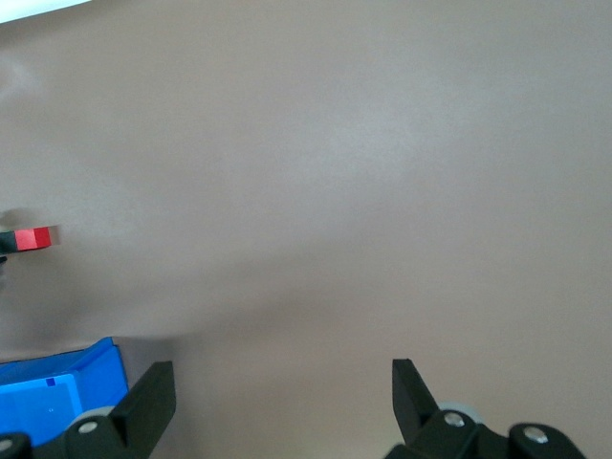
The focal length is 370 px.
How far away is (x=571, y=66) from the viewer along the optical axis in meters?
0.605

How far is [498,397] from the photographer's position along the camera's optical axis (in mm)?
678

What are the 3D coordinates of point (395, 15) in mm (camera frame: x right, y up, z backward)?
(144, 357, -609)

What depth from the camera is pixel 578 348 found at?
2.166ft

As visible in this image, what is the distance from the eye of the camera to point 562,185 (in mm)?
628

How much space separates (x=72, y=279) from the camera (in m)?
0.693

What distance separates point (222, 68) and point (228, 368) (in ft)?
1.786

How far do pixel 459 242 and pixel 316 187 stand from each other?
268 mm

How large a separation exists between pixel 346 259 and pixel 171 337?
14.20 inches

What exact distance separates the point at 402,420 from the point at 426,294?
1.838ft

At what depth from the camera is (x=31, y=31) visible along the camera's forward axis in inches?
25.25

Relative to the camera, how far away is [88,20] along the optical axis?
0.634 metres

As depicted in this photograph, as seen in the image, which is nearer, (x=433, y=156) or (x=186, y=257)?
(x=433, y=156)

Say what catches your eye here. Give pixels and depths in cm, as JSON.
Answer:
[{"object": "red cube", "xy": [39, 237], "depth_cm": 66.4}]

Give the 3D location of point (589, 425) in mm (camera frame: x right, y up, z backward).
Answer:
(517, -357, -676)

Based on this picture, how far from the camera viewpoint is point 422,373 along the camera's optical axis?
2.230 ft

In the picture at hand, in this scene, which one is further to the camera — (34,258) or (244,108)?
(34,258)
